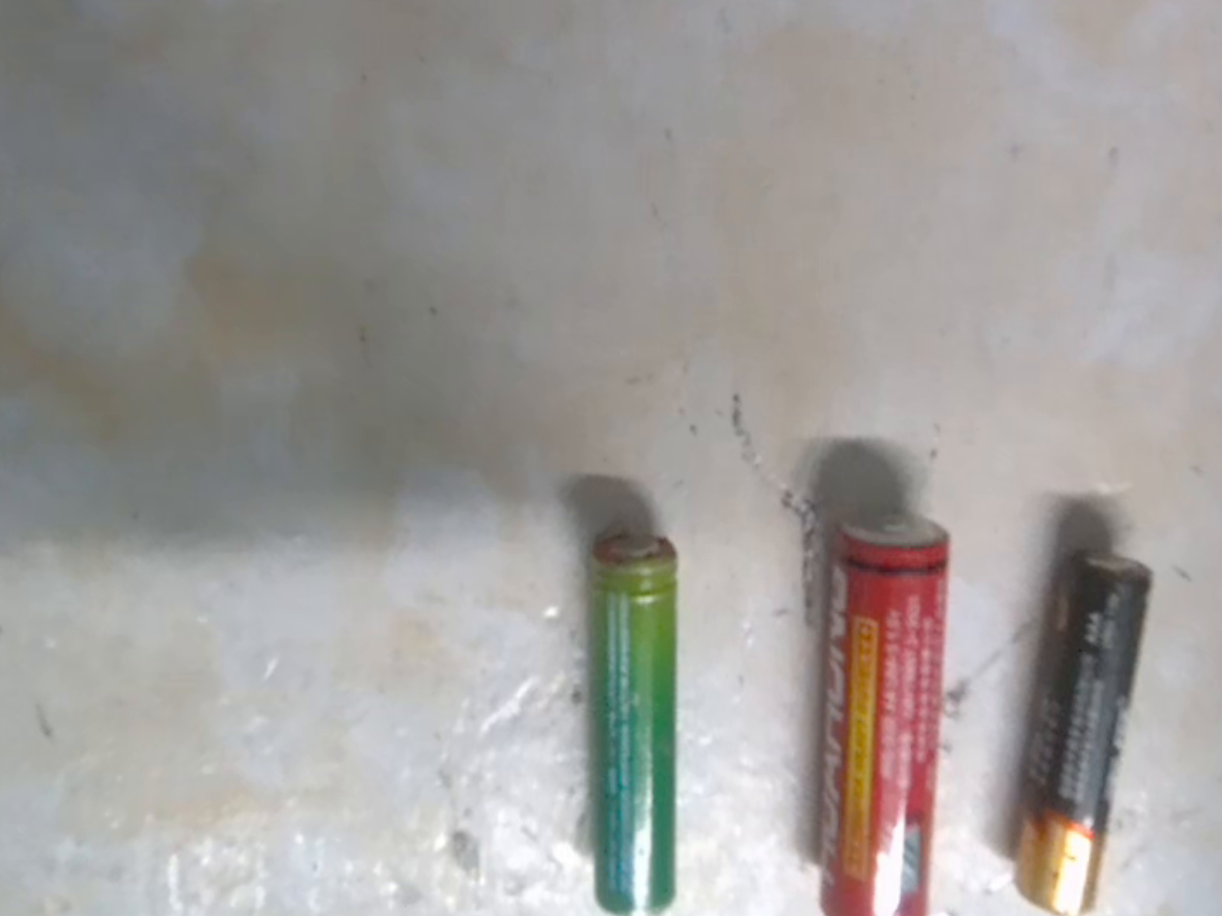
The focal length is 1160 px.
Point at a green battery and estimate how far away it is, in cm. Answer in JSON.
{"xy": [633, 564], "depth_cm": 13.2}
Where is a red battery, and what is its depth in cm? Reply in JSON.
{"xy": [885, 636], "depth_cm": 13.3}
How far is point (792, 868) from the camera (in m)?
0.15
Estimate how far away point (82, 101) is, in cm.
12.4
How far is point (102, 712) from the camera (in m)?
0.14
